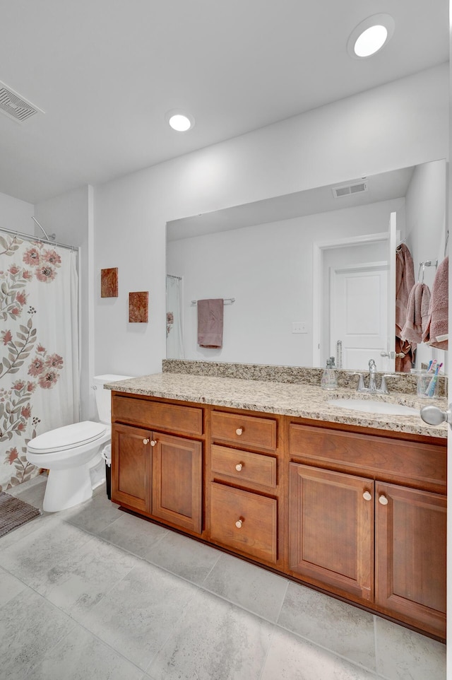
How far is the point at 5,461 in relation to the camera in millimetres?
2201

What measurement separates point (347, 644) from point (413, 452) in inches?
29.9

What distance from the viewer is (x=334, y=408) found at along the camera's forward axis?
1.30m

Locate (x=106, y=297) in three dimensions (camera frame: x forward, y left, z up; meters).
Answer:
(2.60, 1.04, 0.37)

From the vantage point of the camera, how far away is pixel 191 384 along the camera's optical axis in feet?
5.98

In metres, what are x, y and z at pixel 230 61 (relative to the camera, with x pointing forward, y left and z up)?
(1.46, -0.02, 1.36)

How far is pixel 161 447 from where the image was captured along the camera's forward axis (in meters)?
1.66

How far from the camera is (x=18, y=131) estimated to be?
193cm

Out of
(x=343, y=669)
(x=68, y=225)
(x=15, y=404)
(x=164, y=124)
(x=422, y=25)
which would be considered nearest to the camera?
(x=343, y=669)

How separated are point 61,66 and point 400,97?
1.72 metres

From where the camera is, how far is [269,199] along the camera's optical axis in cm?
188

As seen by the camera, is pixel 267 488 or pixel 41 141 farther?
pixel 41 141

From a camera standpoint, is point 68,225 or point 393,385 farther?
point 68,225

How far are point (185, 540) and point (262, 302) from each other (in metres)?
1.44

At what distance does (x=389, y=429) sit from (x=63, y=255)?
273 cm

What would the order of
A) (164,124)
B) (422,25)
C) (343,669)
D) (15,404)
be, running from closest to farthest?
(343,669) < (422,25) < (164,124) < (15,404)

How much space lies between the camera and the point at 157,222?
2.30 metres

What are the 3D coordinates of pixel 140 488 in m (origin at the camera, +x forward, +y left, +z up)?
(1.76, 0.50, -0.87)

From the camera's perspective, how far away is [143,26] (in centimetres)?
129

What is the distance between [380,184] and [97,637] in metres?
2.40

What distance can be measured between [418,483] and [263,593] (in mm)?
834

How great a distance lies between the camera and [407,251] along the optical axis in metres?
1.54

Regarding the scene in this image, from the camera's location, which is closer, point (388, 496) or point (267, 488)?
point (388, 496)
